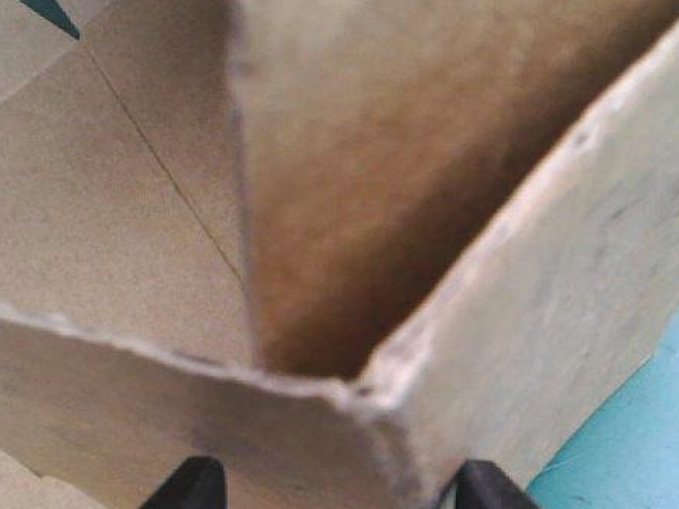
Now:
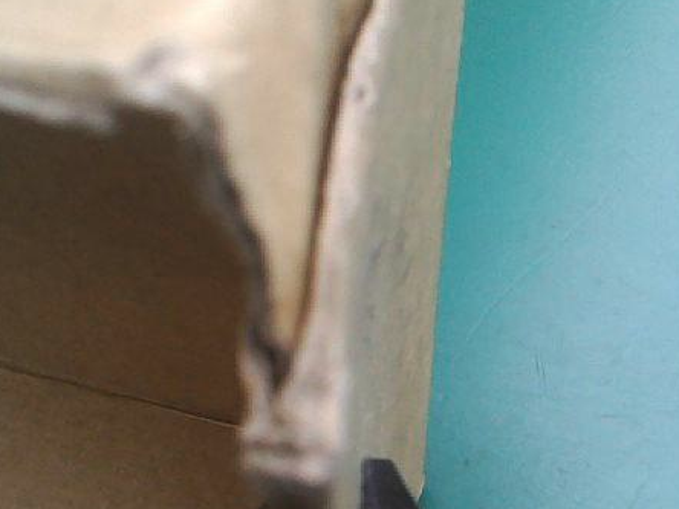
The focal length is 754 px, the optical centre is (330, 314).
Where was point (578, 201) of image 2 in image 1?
out of view
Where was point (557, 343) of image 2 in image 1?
out of view
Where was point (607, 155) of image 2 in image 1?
out of view
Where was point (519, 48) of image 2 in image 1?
out of view
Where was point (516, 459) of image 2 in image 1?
out of view
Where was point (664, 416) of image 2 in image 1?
out of view
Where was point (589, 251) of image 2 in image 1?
out of view
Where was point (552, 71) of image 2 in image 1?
out of view
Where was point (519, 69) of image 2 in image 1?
out of view
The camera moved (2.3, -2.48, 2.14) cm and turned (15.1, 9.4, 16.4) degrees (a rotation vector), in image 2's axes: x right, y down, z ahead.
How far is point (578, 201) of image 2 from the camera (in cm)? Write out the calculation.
Match in image 1: out of view, so can't triangulate
Estimated depth ≈ 27.7 cm
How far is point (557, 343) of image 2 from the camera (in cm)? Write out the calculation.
Match in image 1: out of view, so can't triangulate
Estimated depth ≈ 25.3 cm
